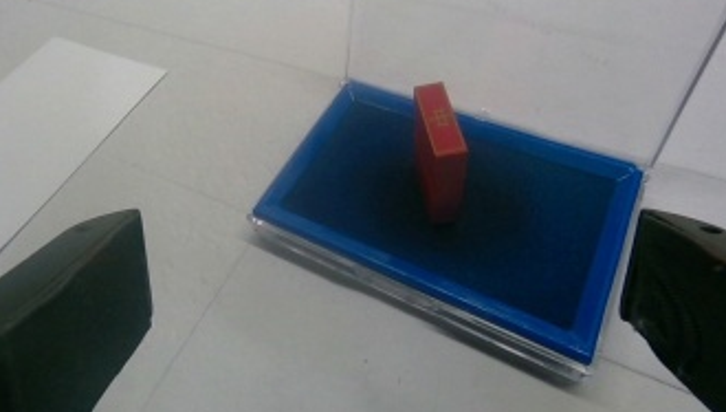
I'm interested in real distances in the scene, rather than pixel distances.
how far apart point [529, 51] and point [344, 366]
Close to 16.4 cm.
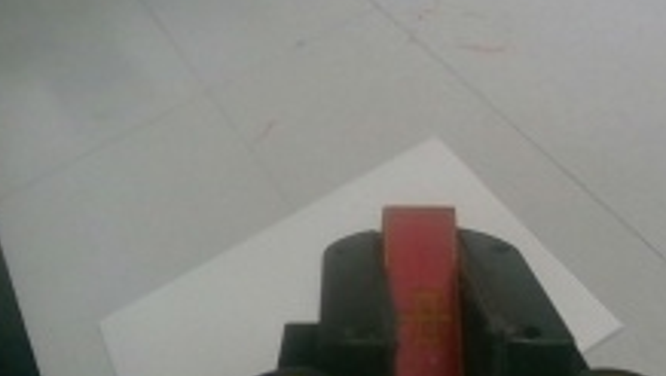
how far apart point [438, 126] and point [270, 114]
Close to 7.3 cm.
